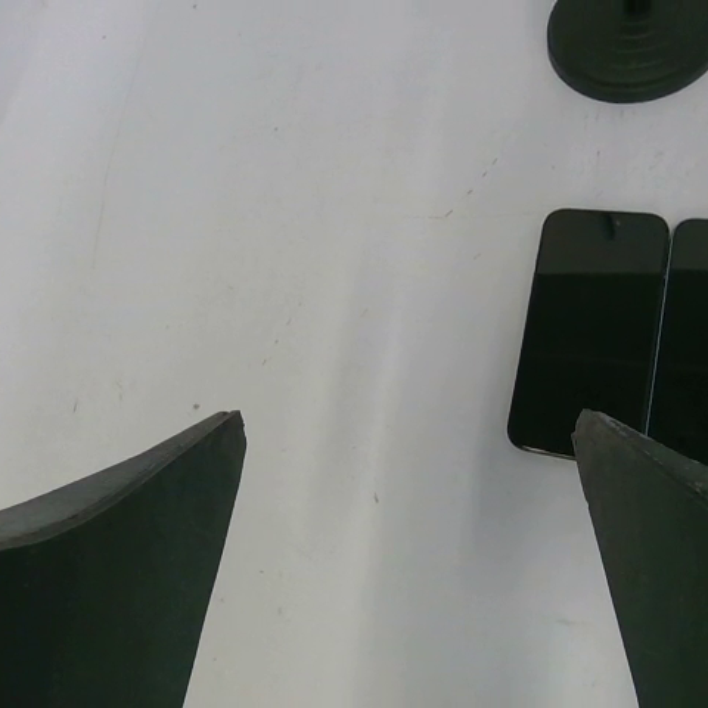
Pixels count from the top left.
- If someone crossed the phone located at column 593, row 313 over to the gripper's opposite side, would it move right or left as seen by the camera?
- Left
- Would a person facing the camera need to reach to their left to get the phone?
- Yes
